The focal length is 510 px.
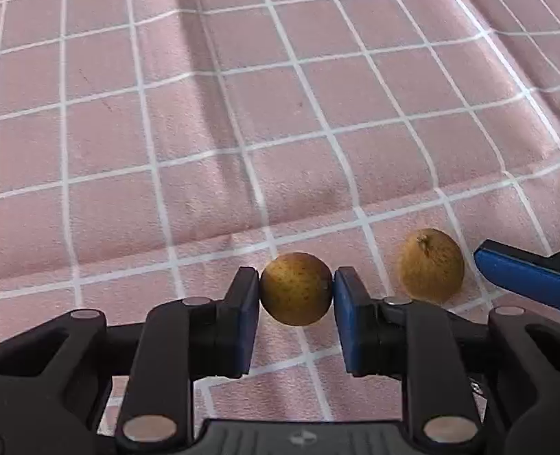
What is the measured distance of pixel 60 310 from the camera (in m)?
0.18

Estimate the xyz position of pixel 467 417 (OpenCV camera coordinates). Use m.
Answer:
(0.026, 0.028, 0.066)

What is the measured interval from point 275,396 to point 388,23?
205 millimetres

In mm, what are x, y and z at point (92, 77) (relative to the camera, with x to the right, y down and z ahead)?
(-92, -71, 231)

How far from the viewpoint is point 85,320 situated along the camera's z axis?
96 millimetres

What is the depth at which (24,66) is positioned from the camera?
0.23 m

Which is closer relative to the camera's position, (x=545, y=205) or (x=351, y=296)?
(x=351, y=296)

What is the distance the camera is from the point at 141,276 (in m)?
0.19

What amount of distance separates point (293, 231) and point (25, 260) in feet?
0.35

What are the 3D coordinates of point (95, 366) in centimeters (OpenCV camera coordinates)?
(-3.4, 2.6, 8.8)

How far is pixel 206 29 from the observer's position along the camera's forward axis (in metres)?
0.25

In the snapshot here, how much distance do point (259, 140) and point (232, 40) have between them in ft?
0.21

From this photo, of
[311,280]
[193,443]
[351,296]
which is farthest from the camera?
[311,280]

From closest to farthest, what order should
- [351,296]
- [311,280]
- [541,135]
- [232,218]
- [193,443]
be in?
[193,443] < [351,296] < [311,280] < [232,218] < [541,135]

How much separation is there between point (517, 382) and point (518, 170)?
175 mm

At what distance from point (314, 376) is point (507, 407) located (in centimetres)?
10.4

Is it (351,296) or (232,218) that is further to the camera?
(232,218)

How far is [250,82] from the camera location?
236mm

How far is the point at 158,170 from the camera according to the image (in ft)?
0.68

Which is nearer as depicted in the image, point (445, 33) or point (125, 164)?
point (125, 164)

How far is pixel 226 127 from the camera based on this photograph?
0.726 ft

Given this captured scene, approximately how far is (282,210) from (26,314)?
0.360 ft

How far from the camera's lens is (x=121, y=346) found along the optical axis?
0.10 m
